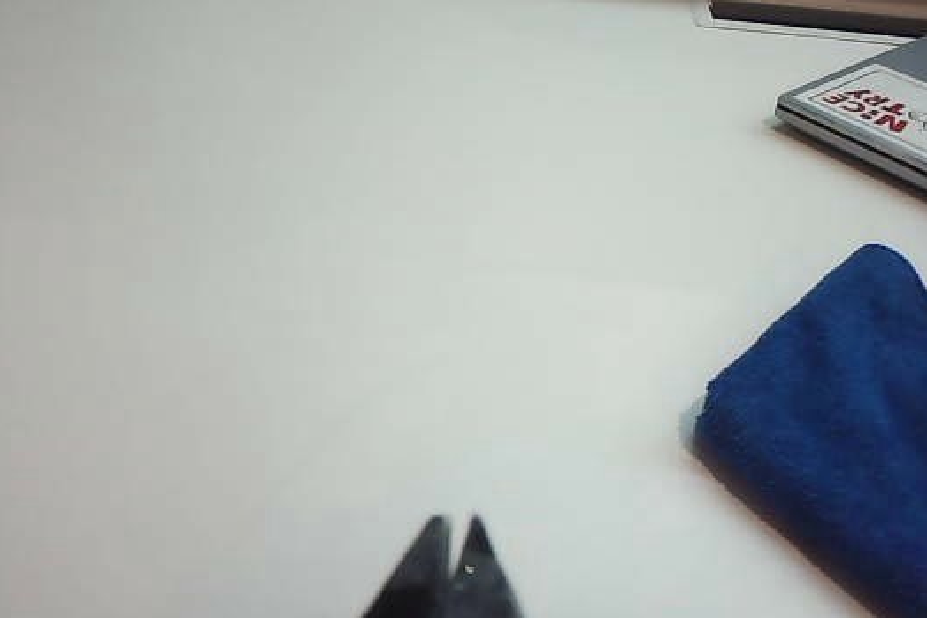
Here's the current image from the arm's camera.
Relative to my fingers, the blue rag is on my right.
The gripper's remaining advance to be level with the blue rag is 139 mm.
